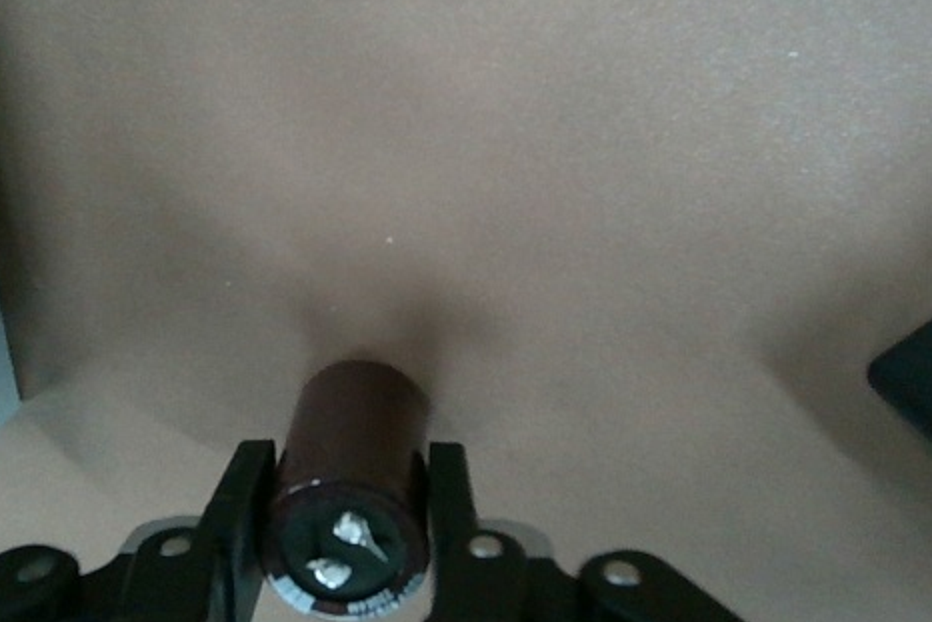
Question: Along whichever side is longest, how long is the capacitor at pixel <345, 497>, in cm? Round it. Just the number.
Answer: 5

